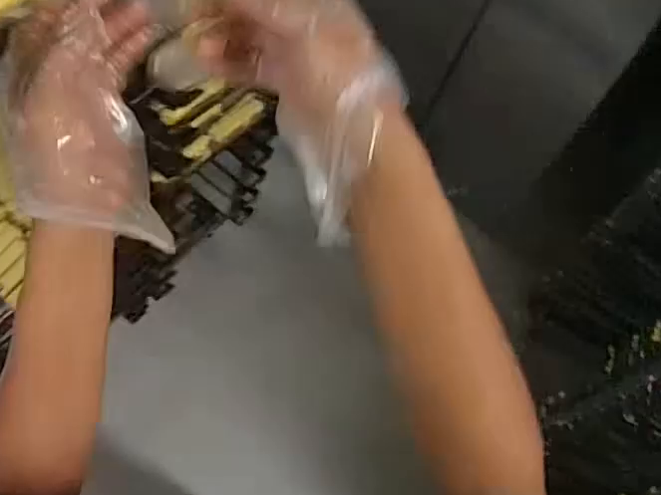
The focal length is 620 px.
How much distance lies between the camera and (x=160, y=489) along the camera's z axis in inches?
67.23

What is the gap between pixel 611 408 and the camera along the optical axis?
123.2 cm

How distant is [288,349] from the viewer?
2324mm

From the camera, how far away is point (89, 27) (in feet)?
1.009

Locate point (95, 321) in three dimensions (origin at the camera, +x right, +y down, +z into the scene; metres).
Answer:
(-0.142, 0.047, 0.355)

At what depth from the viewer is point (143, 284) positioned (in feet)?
4.242

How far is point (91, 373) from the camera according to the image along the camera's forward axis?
1.226 ft

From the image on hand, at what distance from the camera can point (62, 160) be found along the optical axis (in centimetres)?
29.5

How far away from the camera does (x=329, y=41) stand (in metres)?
0.311

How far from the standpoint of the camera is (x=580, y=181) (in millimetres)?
1609
